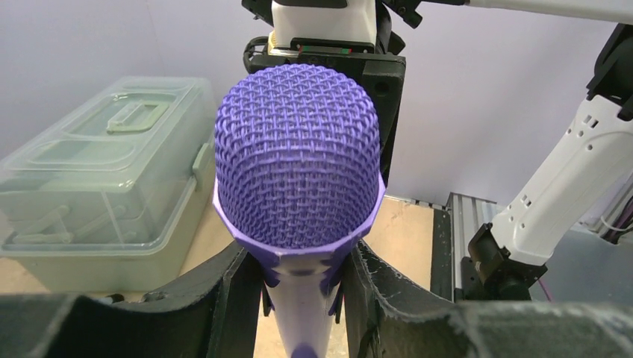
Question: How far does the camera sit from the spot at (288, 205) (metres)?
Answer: Roughly 0.078 m.

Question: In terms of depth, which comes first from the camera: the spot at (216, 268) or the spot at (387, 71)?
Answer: It looks like the spot at (216, 268) is nearer.

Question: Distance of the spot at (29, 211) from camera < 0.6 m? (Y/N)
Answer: Y

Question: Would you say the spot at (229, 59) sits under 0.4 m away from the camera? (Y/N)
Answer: N

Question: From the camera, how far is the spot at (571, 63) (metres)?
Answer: 0.536 m from the camera.

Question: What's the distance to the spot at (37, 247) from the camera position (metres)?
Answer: Roughly 0.415 m.

